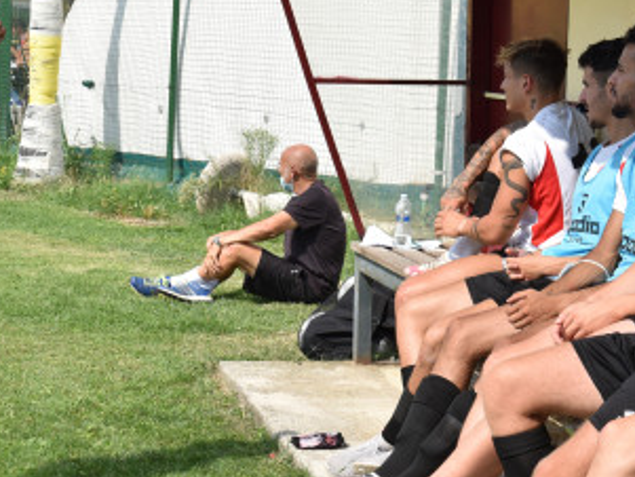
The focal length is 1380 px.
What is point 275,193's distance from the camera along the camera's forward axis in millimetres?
12363

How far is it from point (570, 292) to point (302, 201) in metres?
3.98

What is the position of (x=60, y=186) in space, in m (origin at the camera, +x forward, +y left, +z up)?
(13.50, 2.53, 0.51)

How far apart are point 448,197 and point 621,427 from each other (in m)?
2.77

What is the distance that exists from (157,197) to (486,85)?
4.77m

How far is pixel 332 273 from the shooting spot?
8508 millimetres

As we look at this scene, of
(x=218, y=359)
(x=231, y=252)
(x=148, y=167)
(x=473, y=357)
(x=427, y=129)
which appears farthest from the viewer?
(x=148, y=167)

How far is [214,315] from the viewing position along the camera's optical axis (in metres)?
8.02

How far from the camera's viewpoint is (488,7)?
856 cm

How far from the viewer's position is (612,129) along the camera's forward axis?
4927 mm

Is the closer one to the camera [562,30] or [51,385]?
[51,385]

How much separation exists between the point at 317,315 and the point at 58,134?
7136 mm

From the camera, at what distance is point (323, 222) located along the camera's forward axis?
837 cm

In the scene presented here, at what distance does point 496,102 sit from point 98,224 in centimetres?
424

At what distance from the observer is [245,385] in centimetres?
626

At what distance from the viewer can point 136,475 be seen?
5021 mm

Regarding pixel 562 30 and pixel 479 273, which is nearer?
pixel 479 273

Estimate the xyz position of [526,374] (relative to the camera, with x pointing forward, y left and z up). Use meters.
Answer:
(3.87, -0.58, -0.38)

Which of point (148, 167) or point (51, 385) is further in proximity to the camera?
point (148, 167)

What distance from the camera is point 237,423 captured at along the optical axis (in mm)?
5768

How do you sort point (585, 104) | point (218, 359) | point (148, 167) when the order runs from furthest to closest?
1. point (148, 167)
2. point (218, 359)
3. point (585, 104)

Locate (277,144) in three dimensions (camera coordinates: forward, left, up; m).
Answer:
(12.93, 0.38, 0.88)

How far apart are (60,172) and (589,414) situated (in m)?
10.4
